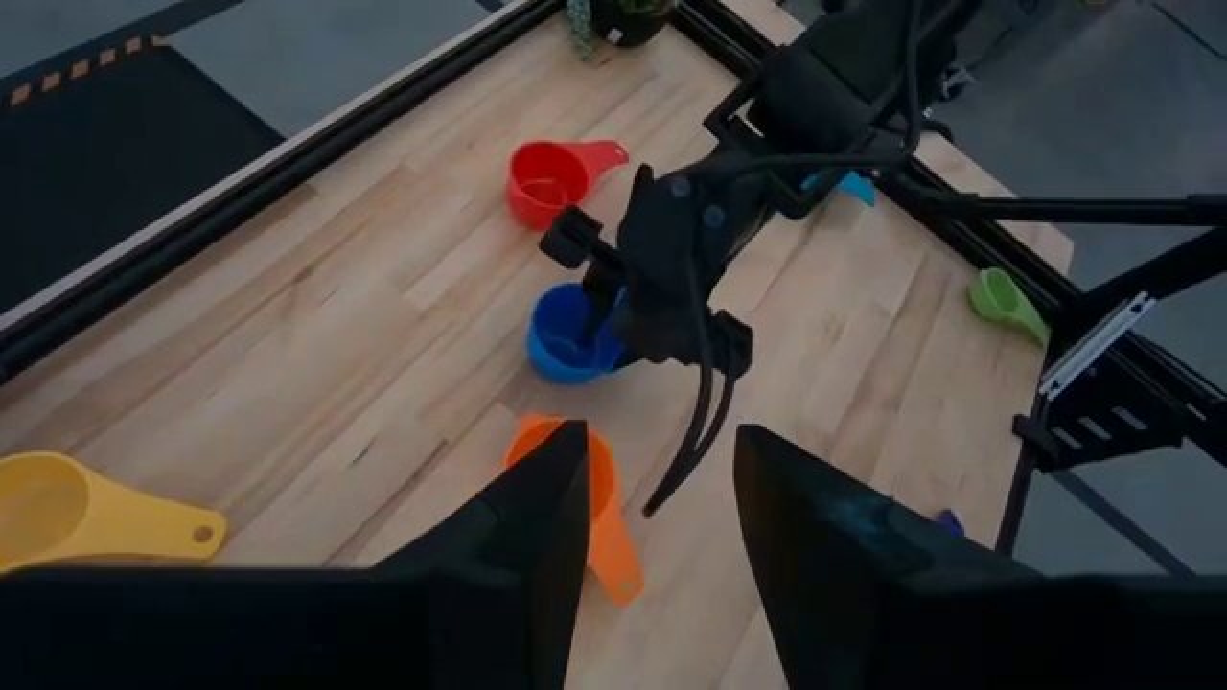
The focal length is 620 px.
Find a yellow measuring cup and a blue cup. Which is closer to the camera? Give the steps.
Yellow measuring cup: pixel (73, 516), depth ~ 36.5 cm
Blue cup: pixel (568, 361), depth ~ 51.8 cm
Depths: 36.5 < 51.8
Closer: yellow measuring cup
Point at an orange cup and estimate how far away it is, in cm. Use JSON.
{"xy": [610, 549], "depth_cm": 44.3}
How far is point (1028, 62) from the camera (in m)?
2.993
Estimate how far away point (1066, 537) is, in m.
1.873
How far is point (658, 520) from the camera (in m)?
0.517
